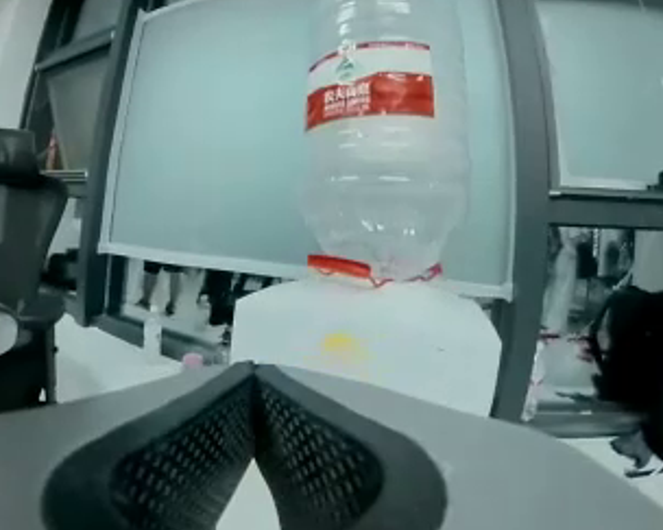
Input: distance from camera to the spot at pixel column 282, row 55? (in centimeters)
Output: ~105.8 cm.
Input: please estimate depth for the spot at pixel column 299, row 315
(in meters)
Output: ~0.363 m.
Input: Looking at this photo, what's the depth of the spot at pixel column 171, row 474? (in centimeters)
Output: ~6.5 cm.
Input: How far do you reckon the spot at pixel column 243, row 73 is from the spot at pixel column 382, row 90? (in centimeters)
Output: ~99.4 cm.
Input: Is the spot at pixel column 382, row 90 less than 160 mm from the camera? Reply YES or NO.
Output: NO.
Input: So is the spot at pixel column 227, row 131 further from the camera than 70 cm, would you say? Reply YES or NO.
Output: YES.
